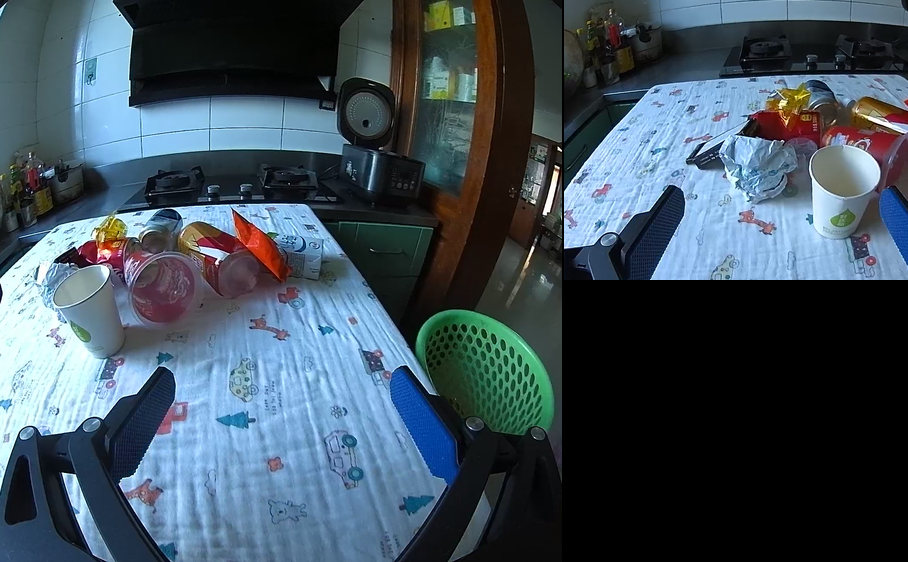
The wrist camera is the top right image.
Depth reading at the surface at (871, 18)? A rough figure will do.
98 cm
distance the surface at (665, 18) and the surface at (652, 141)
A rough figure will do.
92 cm
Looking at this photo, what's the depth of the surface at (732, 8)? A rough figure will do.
105 cm
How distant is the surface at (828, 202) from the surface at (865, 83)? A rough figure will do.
51 cm
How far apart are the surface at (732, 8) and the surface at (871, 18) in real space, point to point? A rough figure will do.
72 cm
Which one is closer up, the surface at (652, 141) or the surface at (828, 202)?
The surface at (828, 202)
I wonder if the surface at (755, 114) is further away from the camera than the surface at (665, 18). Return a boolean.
False
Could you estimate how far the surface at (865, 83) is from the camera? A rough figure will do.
57 cm
